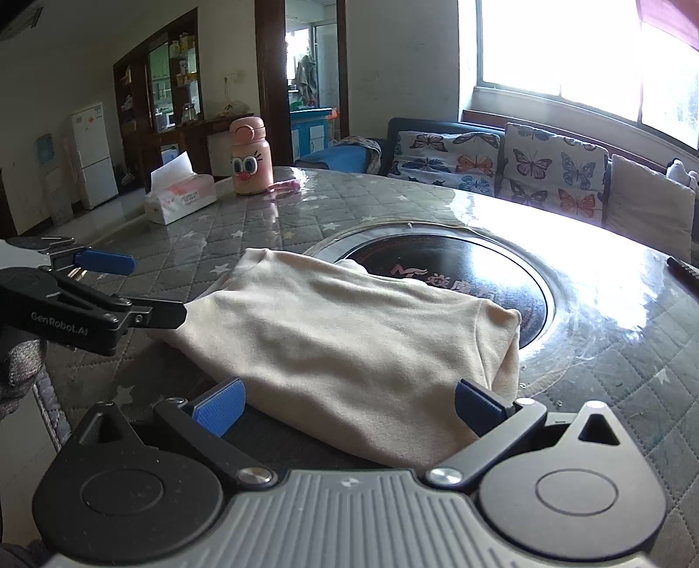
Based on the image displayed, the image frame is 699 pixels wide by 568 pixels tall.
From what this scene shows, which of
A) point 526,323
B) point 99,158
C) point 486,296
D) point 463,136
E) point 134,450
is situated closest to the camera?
point 134,450

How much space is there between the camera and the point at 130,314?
0.15 meters

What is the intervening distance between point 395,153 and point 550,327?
5.711 feet

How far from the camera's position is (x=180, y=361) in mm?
235

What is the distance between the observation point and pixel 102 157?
302.0cm

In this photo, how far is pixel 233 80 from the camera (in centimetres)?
225.0

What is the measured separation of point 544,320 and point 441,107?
1917 mm

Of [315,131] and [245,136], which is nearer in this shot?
[245,136]

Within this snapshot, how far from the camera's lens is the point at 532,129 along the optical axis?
1333 millimetres

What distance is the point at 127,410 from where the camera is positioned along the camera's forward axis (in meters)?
0.19

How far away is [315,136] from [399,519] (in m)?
3.76

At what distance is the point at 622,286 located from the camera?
310 millimetres

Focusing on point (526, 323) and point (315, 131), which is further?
point (315, 131)

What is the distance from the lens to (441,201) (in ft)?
1.73

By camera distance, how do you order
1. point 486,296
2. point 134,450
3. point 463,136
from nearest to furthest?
1. point 134,450
2. point 486,296
3. point 463,136

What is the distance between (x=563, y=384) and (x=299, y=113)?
3417 millimetres

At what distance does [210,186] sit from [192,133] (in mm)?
2132

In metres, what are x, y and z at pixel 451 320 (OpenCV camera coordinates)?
(0.075, 0.012, 0.230)

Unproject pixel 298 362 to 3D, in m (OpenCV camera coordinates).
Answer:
(-0.033, 0.038, 0.207)

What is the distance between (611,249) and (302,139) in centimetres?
330.4

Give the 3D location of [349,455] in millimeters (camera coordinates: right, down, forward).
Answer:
(0, 88, 173)

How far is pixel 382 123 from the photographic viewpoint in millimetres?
1920

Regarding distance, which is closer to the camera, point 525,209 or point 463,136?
point 525,209
